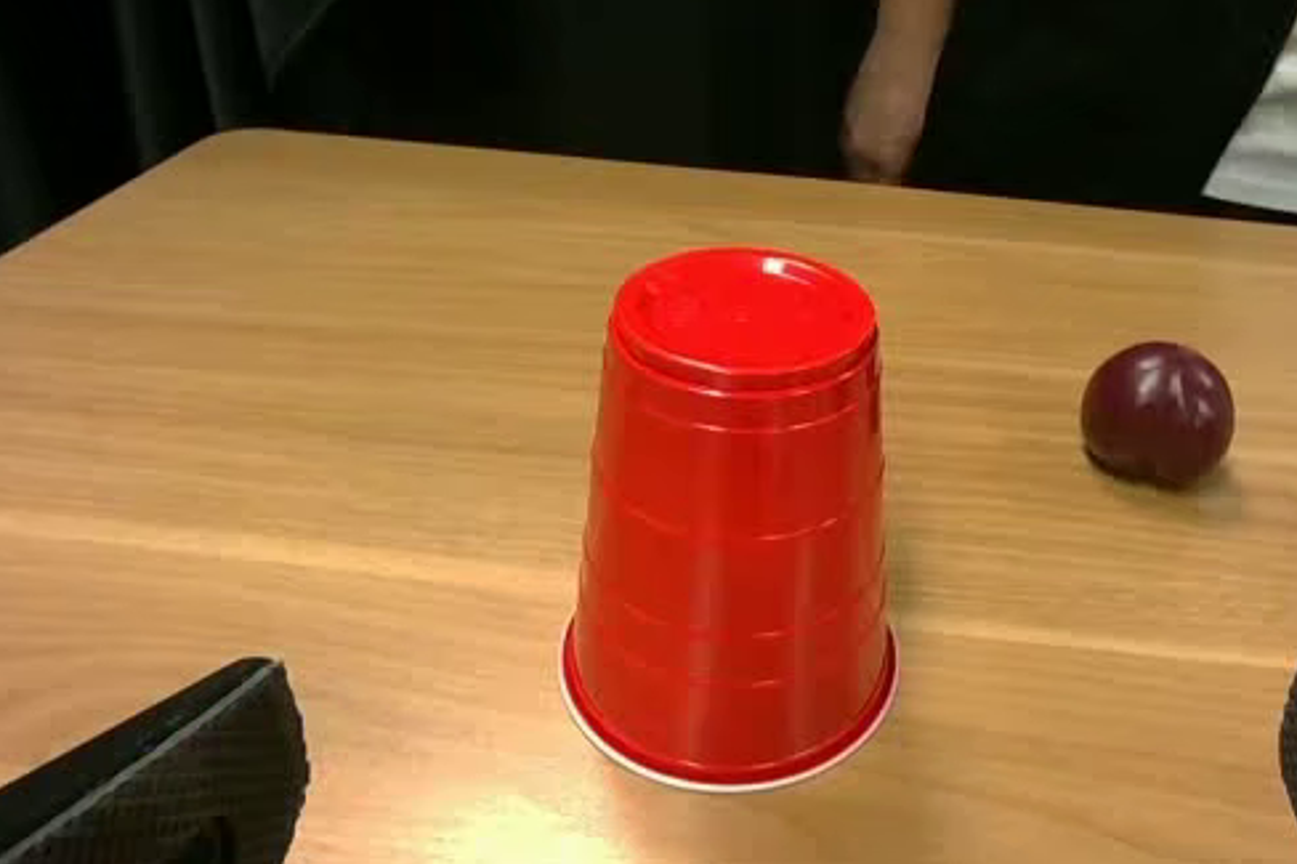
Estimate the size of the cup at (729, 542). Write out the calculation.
Actual size ≈ 13.5 cm
Opposite edges: (729, 248), (729, 788)
Apparent size = 788 - 248 = 540 px
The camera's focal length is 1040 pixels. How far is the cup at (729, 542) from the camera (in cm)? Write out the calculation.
Distance from the camera = focal length × actual size / apparent size = 1040 × 13.5 / 540 = 26.0 cm
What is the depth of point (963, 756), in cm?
27.4
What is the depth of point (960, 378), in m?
0.437
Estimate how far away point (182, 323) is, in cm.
43.4
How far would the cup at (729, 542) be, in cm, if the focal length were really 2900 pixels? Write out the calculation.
Distance from the camera = focal length × actual size / apparent size = 2900 × 13.5 / 540 = 72.5 cm
